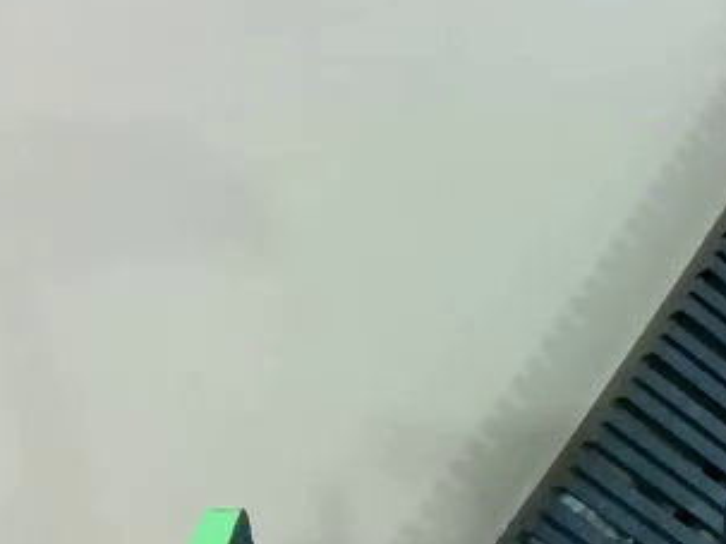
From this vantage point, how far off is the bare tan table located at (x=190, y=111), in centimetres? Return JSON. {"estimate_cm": 26.1}
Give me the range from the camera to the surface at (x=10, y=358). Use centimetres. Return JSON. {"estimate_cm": 24.8}
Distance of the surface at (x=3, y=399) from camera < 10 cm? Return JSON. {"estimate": false}
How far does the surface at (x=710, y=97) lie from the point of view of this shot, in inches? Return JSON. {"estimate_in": 10.3}
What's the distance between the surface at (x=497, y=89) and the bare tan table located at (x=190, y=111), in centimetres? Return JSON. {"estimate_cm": 9.5}
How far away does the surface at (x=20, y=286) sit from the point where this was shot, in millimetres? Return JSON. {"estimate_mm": 252}
